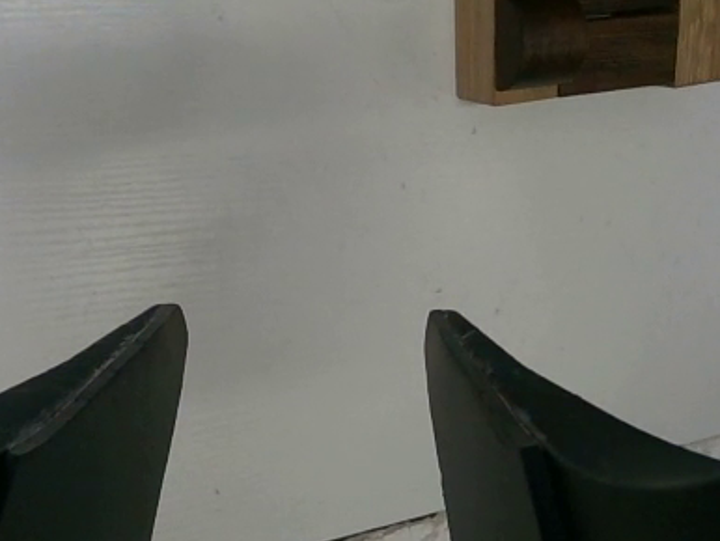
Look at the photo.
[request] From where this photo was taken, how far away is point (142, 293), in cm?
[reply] Depth: 27.9 centimeters.
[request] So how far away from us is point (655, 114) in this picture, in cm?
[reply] It's 35.0 centimeters away.
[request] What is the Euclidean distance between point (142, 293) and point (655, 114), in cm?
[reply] 25.0 centimeters or so.
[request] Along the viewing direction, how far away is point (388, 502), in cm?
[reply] Somewhere near 36.1 centimeters.
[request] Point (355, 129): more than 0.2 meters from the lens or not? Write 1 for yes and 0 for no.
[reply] 1
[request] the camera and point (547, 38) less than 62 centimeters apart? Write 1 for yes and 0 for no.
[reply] 1
